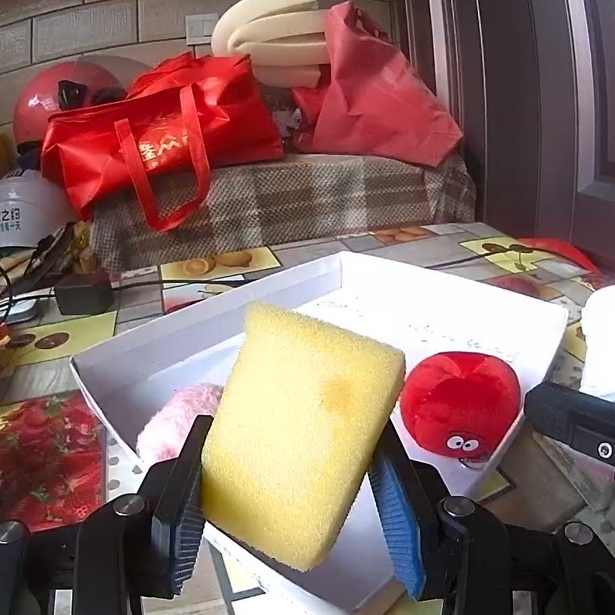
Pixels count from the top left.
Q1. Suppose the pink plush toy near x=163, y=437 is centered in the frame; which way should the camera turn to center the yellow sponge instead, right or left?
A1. right

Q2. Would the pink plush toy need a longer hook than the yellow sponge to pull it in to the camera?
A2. yes

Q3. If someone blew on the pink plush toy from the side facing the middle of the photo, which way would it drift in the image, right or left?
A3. left

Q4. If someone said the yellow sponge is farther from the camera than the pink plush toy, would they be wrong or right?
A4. wrong

